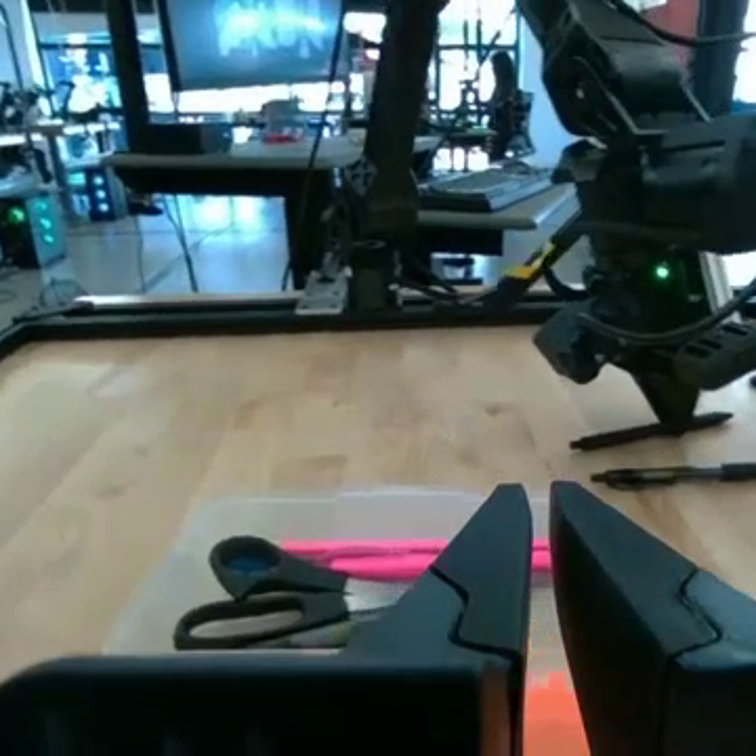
Relative to the gripper, the scissors @ x=299, y=607 is on the left.
In the tool frame, the up-or-down offset from the tool line to the scissors @ x=299, y=607 is 15.2 cm down.
For the fingertips to be even with the scissors @ x=299, y=607, the arm must advance 16.8 cm.
